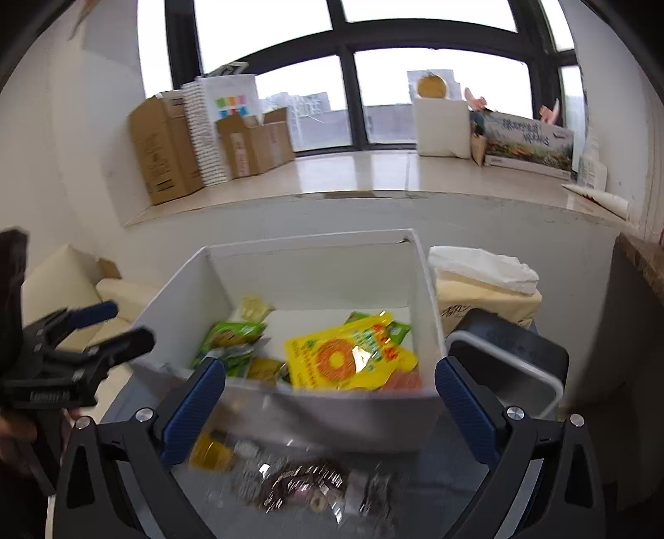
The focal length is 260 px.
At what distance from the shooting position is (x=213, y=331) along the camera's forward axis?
1.111ft

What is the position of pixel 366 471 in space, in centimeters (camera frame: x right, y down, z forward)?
(3.4, 16.2, 17.9)

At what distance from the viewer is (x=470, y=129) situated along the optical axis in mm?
525

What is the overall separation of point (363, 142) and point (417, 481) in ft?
3.144

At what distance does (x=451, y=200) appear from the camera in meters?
0.353

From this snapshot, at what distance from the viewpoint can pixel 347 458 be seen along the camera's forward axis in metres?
0.193

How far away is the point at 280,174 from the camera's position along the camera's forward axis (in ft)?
2.096

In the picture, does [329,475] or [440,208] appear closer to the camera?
[329,475]

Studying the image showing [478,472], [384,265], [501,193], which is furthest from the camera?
[501,193]

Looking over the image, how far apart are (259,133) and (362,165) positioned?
0.348 metres

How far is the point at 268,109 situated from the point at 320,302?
924 mm

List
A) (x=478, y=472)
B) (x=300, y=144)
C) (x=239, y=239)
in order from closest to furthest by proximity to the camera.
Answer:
(x=478, y=472), (x=239, y=239), (x=300, y=144)

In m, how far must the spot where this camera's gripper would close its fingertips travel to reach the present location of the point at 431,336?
0.087

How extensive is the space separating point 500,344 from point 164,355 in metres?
0.357

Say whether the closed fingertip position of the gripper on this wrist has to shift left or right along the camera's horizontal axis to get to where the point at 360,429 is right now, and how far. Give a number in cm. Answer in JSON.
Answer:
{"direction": "right", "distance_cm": 2.3}

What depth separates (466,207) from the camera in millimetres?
349

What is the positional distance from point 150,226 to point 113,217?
0.816 ft

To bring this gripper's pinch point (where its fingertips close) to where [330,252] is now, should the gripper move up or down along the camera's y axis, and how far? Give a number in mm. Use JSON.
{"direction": "up", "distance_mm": 78}

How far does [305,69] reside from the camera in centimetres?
70.6

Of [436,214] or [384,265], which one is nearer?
[384,265]

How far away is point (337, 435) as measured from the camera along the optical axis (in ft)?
0.561

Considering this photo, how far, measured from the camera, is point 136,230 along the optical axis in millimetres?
644

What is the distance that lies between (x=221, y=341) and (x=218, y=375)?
0.782ft

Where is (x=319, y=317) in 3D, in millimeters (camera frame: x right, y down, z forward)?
(-10, 44, 351)

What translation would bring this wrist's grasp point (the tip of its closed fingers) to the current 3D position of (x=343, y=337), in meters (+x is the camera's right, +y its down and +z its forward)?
(0.016, 0.019, 0.140)

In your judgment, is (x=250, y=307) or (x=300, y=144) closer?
(x=250, y=307)

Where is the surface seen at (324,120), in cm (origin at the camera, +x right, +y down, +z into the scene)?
(-0.9, -63.4, 83.0)
